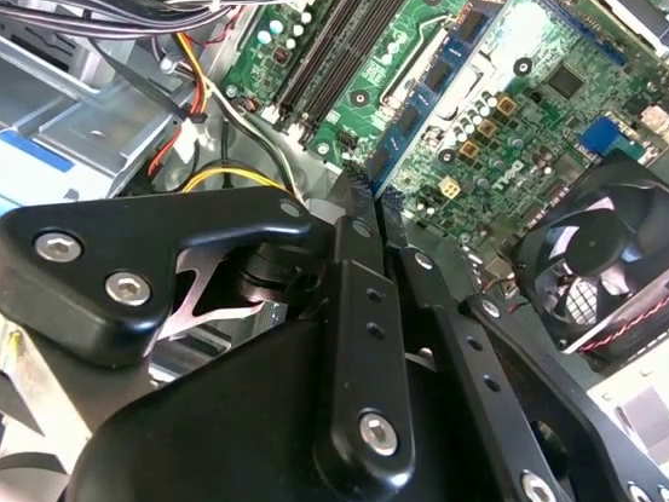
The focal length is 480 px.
Q1. I'd like the distance from the camera to the surface at <520, 101>. Measure in centimetres. A rough figure will do. Digits only.
A1. 32

Q2. Check the photo: how much farther is the surface at <284, 12> than the surface at <266, 492>? Measure in centimetres. A rough figure will do. Digits only.
A2. 23

Q3. I'd like the distance from the camera to the surface at <560, 68>. Measure in centimetres. A rough figure will do. Digits only.
A3. 30

Q4. How far into the scene is the surface at <307, 450>, counting from the camera? Measure in centimetres. A rough figure will do. Digits only.
A4. 6

Q5. Could you estimate how far the surface at <459, 422> is from the camera? Measure in centimetres. A rough figure will do. Digits only.
A5. 8

Q6. Determine whether the surface at <490, 323> is positioned at a distance of less than 20cm from the camera.
A6. yes

Q7. Can you measure the surface at <266, 492> to the surface at <307, 450>? Measure in centimetres. A rough figure will do. Digits only.
A7. 1

